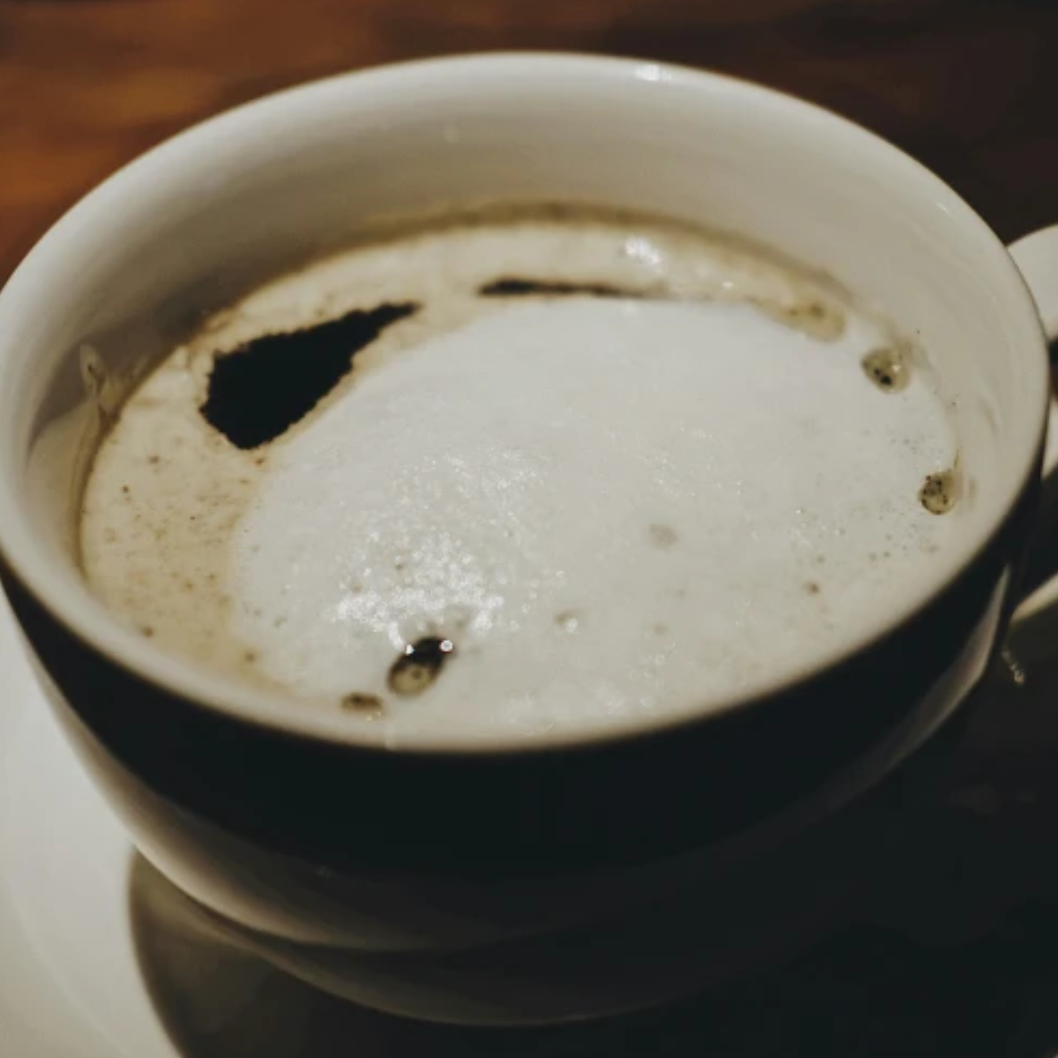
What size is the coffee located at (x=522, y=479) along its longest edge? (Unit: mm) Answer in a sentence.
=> It's 84 mm long.
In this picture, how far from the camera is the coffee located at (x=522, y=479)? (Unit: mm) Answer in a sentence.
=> The coffee located at (x=522, y=479) sits about 207 mm away.
